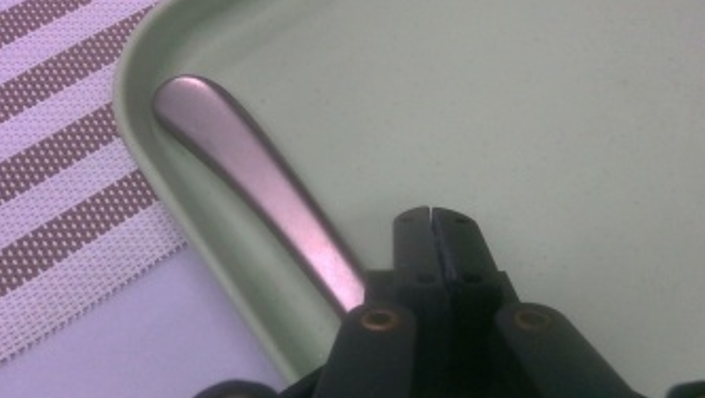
Operator: Using depth, how far is the spot at (164, 382) from the spot at (259, 106)?
Robot: roughly 74 mm
Operator: What's the length of the vector from the spot at (322, 318) to the spot at (426, 257)?
Robot: roughly 42 mm
Operator: What is the distance between the camera and the spot at (168, 284)?
Robot: roughly 119 mm
Operator: Depth reading at the spot at (551, 87)?
Robot: roughly 129 mm
Operator: Say the depth of the spot at (322, 318).
Robot: roughly 113 mm
Operator: The spot at (164, 382) vs the spot at (426, 257): is the first one nearer the camera?
Robot: no
Operator: how far away is the spot at (339, 227) from the camera in this shot
Robot: roughly 119 mm
Operator: how far apart the spot at (339, 227) and the spot at (168, 284)
Robot: roughly 46 mm
